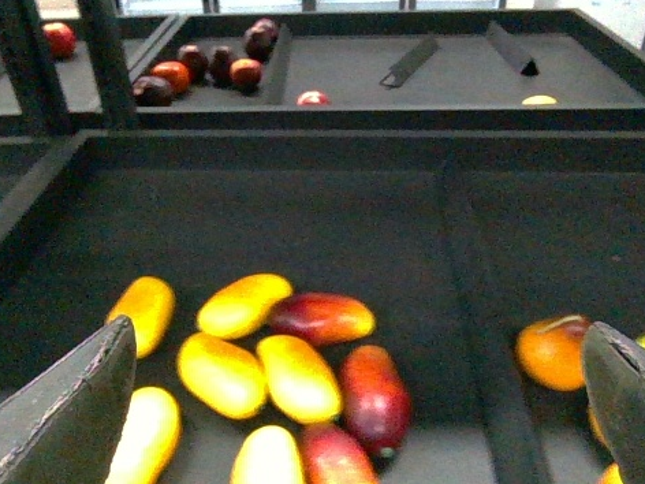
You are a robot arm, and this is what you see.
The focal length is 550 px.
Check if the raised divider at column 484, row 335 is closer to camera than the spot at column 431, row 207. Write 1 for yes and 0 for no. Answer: 1
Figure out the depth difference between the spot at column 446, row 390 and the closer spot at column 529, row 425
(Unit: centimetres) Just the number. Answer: 10
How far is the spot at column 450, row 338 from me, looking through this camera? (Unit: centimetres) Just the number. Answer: 64
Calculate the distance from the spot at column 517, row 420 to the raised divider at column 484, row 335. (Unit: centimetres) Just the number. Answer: 12
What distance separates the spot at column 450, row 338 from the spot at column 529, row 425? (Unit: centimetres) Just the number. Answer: 17
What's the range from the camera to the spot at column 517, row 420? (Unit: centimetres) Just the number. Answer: 50
